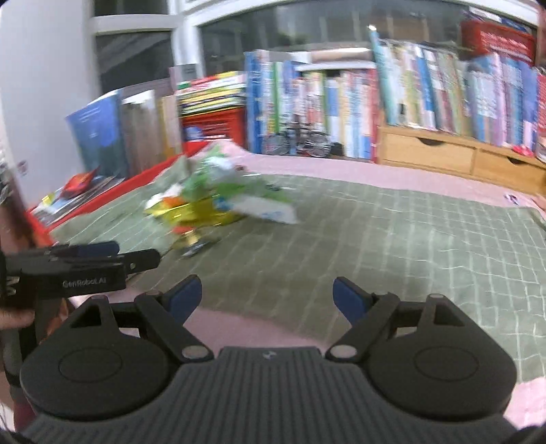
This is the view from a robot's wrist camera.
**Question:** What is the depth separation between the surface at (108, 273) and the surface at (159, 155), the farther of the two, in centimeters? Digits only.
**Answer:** 51.3

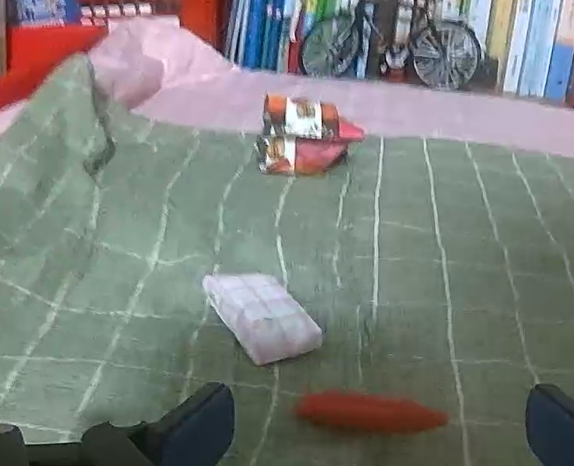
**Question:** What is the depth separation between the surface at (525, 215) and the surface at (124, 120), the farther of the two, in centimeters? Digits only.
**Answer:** 6.4

